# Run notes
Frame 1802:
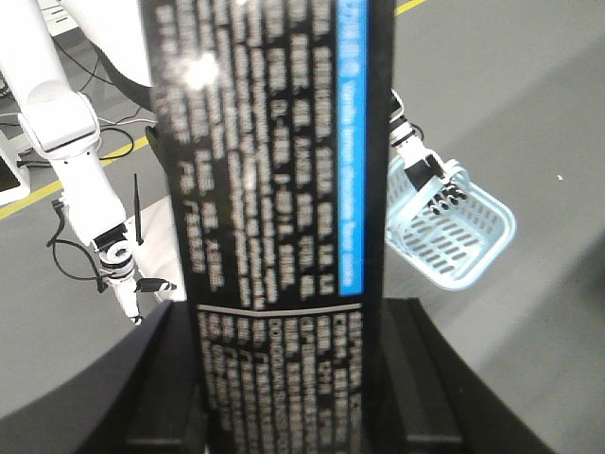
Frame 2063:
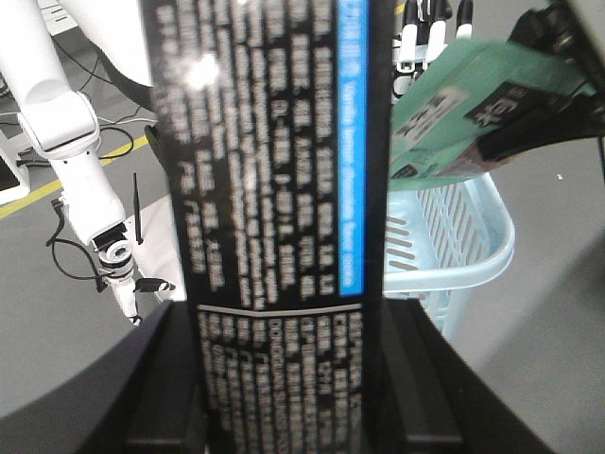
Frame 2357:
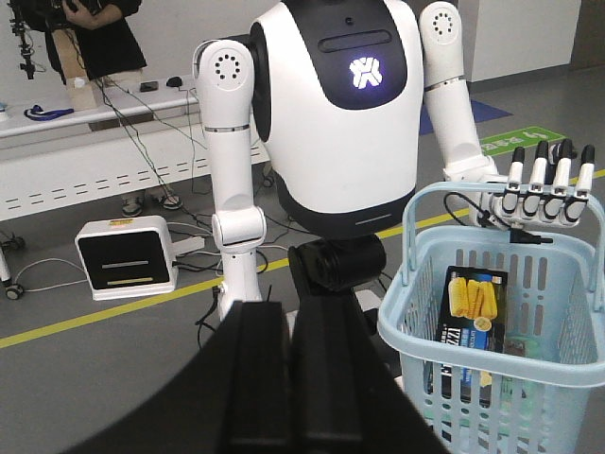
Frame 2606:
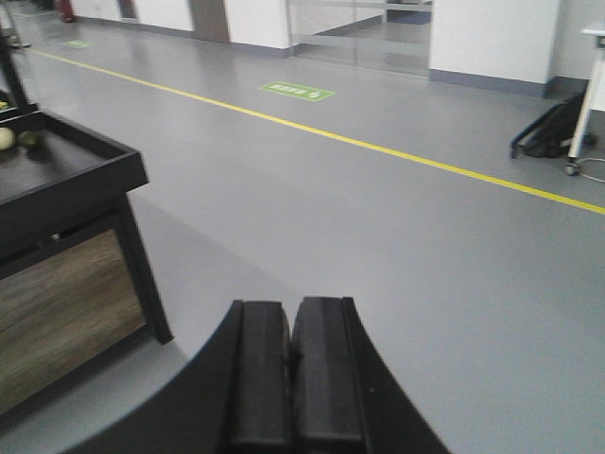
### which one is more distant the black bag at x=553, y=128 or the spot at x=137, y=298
black bag at x=553, y=128

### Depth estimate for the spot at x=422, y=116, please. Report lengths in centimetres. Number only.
326.7

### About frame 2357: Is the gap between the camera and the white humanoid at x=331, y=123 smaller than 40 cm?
Nope.

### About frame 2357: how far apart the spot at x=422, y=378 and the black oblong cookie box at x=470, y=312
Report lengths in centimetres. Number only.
17.4

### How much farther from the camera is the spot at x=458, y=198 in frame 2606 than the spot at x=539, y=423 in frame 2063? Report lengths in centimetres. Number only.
122.1

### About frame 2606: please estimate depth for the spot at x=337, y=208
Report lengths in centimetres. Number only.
228.8

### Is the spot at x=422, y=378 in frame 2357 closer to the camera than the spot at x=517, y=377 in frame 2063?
Yep.

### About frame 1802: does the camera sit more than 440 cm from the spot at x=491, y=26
Nope.

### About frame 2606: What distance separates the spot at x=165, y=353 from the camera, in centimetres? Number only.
155.6

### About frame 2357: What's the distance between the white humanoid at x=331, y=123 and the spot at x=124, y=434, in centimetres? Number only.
73.8

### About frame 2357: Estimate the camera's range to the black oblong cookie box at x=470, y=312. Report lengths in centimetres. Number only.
65.3

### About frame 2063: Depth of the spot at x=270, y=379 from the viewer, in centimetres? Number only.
8.2

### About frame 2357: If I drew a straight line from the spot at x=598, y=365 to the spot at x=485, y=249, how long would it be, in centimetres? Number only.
28.6

